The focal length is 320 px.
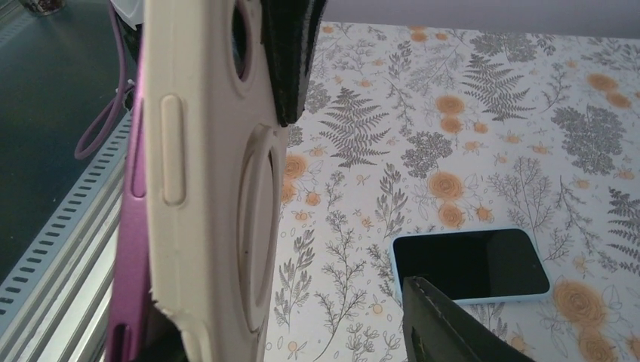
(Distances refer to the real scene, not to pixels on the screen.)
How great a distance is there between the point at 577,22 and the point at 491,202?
45.6 centimetres

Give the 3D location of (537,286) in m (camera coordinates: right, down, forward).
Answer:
(0.211, 0.100, 0.313)

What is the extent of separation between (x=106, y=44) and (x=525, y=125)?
28.43 inches

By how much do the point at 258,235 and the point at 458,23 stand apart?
2.229 ft

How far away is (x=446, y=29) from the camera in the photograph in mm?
582

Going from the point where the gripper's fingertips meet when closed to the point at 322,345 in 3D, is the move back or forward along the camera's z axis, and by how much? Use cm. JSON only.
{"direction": "forward", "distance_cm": 21.0}

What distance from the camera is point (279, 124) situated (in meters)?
0.10

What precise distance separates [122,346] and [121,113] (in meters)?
0.53

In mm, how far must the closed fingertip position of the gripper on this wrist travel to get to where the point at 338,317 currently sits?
244

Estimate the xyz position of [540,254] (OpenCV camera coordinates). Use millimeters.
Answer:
(234, 75, 343)

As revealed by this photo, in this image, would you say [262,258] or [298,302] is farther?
[298,302]

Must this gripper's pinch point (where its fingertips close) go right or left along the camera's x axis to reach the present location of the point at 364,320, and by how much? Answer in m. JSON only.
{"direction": "right", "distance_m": 0.040}

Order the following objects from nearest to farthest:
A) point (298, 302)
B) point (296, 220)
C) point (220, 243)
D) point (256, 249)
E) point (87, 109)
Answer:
point (220, 243) < point (256, 249) < point (298, 302) < point (296, 220) < point (87, 109)

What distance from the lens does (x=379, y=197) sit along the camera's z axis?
1.288 ft

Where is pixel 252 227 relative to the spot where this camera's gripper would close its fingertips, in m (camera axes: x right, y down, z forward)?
(-0.018, -0.024, -0.022)

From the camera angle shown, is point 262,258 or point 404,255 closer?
point 262,258

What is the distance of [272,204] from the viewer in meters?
0.10

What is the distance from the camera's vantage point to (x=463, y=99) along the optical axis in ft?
1.57

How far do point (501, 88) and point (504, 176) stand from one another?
0.17 meters

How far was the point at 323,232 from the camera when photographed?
1.216ft

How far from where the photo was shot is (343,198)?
394 millimetres

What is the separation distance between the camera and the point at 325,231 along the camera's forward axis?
37.1 centimetres

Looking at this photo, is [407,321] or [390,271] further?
[390,271]

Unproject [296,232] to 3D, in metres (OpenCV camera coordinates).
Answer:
(-0.029, 0.056, 0.371)

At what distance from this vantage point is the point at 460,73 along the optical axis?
0.51m

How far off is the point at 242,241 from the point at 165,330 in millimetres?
22

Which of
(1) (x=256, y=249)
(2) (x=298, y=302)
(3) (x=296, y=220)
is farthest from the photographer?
(3) (x=296, y=220)
